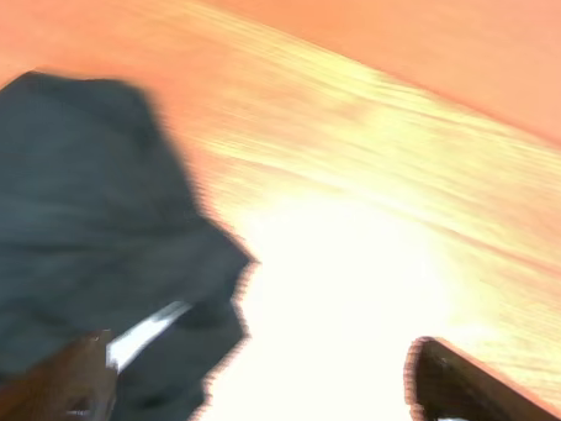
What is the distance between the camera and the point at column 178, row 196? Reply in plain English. It's about 38.9 cm away.
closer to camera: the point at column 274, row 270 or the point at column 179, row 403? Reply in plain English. The point at column 179, row 403 is nearer.
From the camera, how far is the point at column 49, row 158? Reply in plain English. 36.2 cm from the camera.
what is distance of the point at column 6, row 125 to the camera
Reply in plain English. The point at column 6, row 125 sits about 36.0 cm away.
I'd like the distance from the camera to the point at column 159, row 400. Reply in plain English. 33.1 cm.
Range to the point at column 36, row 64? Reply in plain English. Looks like 39.6 cm.
